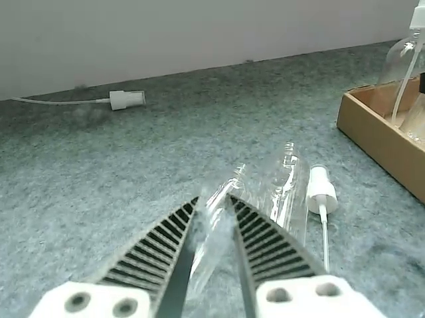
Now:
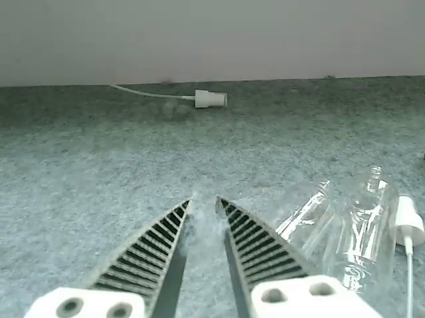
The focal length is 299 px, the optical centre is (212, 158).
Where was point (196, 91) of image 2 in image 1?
[111, 93]
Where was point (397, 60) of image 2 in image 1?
[308, 37]
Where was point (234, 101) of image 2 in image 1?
[153, 98]
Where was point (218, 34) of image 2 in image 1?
[125, 30]
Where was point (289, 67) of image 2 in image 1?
[206, 57]
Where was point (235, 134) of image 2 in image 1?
[155, 132]
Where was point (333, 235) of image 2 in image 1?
hidden
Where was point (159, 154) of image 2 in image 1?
[73, 165]
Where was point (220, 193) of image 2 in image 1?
[141, 195]
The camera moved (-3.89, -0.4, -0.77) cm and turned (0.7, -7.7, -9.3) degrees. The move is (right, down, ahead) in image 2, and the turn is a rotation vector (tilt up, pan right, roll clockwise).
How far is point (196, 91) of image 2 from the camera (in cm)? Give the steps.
Match in image 1: (111, 93)
Lens distortion: small
Corrected for the turn = (111, 93) rotated by (-0.7, 7.7, 9.3) degrees = (165, 87)
Parallax in x = 165 - 196 = -31 px
Pixels from centre = 165 - 212 = -47 px
Depth = (focal length * move right - pixels from centre * move ahead) / parallax = (299 * (-3.89) - (-47) * (-0.77)) / (-31) = (-1163.11 - 36.19) / (-31) = -1199.3 / (-31) = 38.7 cm
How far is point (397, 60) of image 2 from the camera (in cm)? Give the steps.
Match in image 1: (308, 37)
Lens distortion: small
Corrected for the turn = (308, 37) rotated by (-0.7, 7.7, 9.3) degrees = (373, 56)
Parallax in x = 373 - 397 = -24 px
Pixels from centre = 373 - 212 = 161 px
Depth = (focal length * move right - pixels from centre * move ahead) / parallax = (299 * (-3.89) - 161 * (-0.77)) / (-24) = (-1163.11 - (-123.97)) / (-24) = -1039.14 / (-24) = 43.3 cm
